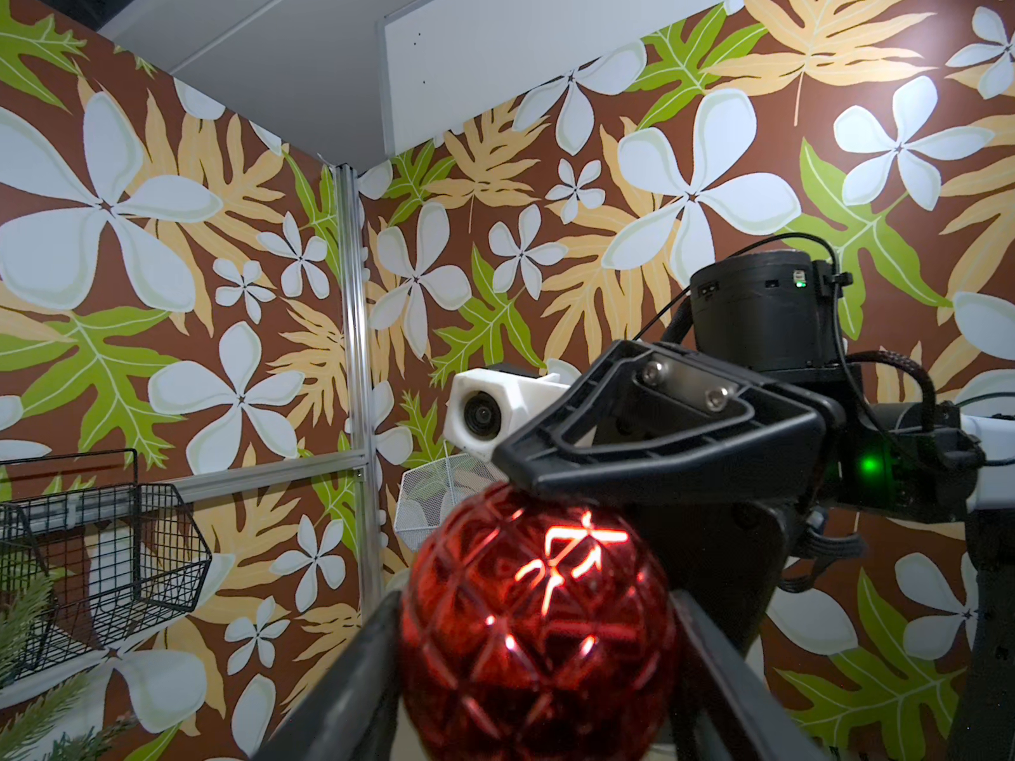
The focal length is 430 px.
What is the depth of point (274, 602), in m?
0.68
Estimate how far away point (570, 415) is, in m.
0.11
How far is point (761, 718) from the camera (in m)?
0.06
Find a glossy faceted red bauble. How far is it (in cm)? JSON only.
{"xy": [537, 616], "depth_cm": 6.8}
